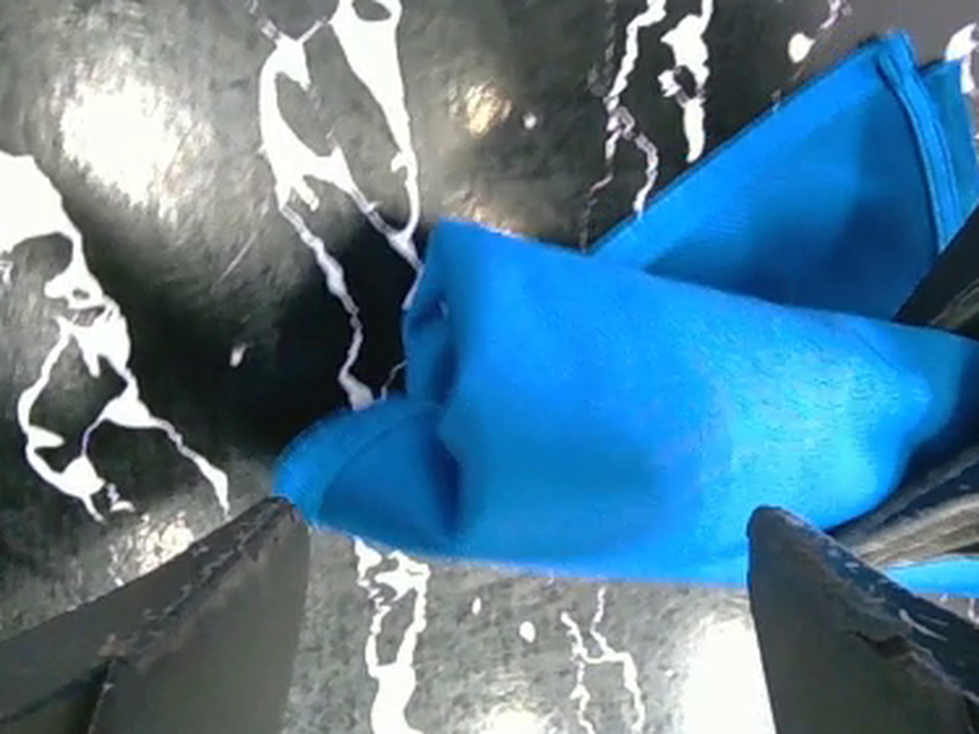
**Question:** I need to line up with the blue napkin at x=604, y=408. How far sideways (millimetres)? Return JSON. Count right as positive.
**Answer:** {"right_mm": 10}

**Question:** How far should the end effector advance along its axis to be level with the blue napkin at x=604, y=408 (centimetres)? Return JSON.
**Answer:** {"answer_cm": 1.5}

